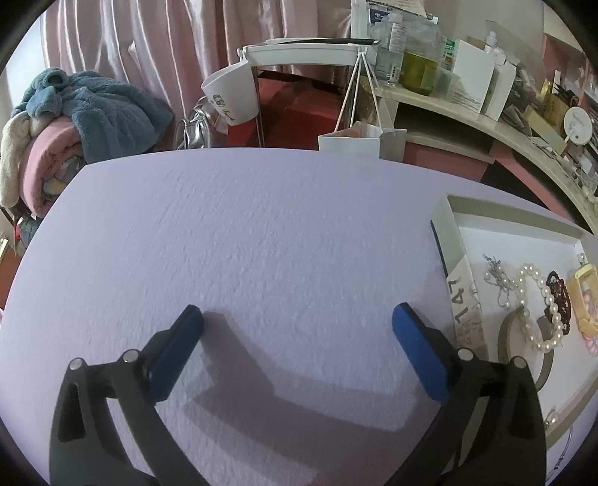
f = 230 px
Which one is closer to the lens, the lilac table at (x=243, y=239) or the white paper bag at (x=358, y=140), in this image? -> the lilac table
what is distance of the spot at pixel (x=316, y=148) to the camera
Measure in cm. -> ~45.9 cm
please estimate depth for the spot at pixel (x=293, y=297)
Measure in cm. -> ~12.2 cm
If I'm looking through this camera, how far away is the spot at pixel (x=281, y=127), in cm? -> ~44.3 cm
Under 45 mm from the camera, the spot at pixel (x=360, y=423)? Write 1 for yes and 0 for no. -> 0
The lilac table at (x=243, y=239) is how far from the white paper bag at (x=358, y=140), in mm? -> ~333 mm
